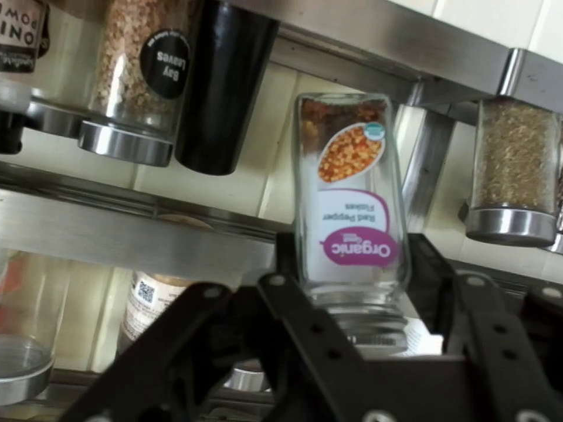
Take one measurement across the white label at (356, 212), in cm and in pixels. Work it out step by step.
Physical size ≈ 2.3 cm
Edge pixels: (321, 214), (386, 212)
Size in pixels = √((386 − 321)² + (214 − 212)²) = 65 px
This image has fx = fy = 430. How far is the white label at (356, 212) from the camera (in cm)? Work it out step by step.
Depth = focal length × physical size ÷ size in pixels = 430 × 2.3 ÷ 65 = 15.2 cm
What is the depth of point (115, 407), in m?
0.080
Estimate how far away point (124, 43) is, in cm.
19.3
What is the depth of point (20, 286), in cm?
19.9
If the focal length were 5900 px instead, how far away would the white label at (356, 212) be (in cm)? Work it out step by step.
Depth = focal length × physical size ÷ size in pixels = 5900 × 2.3 ÷ 65 = 208.8 cm
